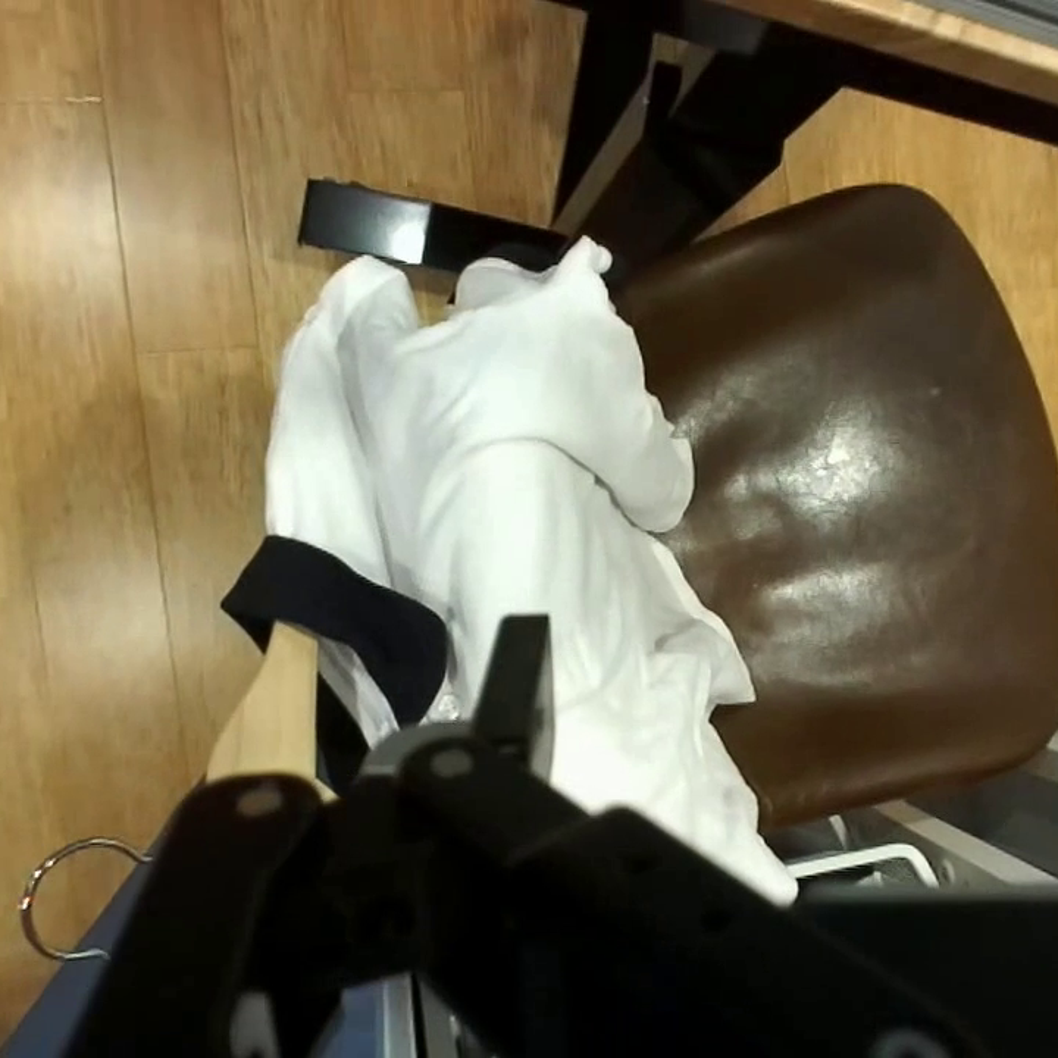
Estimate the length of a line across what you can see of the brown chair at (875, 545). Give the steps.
True size ≈ 54.8 cm
Opposite edges: (779, 209), (946, 791)
Size in the image = √((946 - 779)² + (791 - 209)²) = 605 px
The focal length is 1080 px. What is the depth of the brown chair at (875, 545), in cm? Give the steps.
Depth = focal length · true size / size in the image = 1080 · 54.8 / 605 = 97.8 cm
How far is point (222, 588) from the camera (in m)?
1.27
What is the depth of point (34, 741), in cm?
122.5
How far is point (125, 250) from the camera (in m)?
1.25
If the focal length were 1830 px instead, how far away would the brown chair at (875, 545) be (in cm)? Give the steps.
Depth = focal length · true size / size in the image = 1830 · 54.8 / 605 = 165.8 cm
